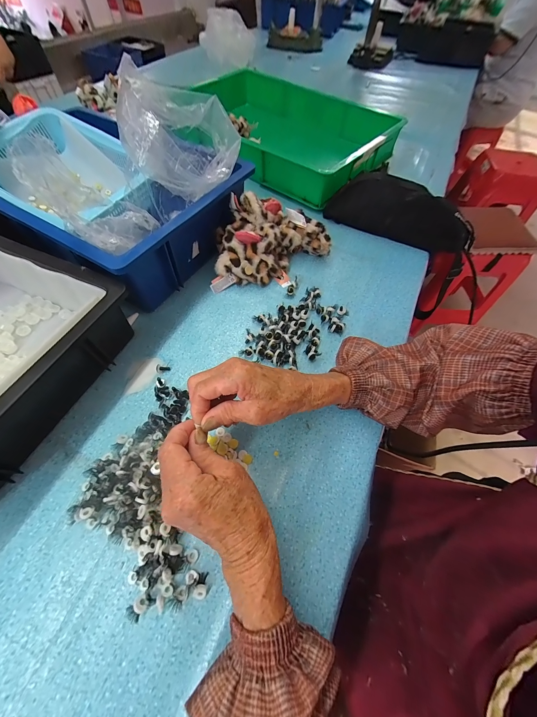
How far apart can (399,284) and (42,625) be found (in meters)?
0.621

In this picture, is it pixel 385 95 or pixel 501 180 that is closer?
pixel 385 95

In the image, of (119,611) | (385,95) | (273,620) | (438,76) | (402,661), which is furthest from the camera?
(438,76)

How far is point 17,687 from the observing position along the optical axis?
210 mm

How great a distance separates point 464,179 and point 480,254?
69.7 centimetres

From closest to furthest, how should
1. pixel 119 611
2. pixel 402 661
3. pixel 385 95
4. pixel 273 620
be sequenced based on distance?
pixel 273 620 → pixel 119 611 → pixel 402 661 → pixel 385 95

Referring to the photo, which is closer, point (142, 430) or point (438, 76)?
point (142, 430)

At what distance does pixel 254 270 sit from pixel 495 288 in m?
1.225

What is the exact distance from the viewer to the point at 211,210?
407 mm

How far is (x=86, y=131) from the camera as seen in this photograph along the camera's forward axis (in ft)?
1.511

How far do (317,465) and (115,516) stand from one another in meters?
0.222

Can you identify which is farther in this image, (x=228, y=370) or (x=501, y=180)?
(x=501, y=180)

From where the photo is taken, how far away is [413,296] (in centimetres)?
44.5

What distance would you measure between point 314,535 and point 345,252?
1.528 ft

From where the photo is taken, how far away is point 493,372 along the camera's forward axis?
9.42 inches

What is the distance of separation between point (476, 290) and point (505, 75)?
1275mm

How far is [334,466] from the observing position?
0.985 ft

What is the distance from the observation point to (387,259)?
491 millimetres

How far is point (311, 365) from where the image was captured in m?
0.371

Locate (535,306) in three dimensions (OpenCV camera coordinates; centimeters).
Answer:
(166.6, -32.3, 158.9)

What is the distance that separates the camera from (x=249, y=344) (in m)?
0.384

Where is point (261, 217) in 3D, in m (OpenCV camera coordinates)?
(-0.011, -0.234, 0.423)

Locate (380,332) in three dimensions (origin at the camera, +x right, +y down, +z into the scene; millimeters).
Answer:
(178, -41, 405)
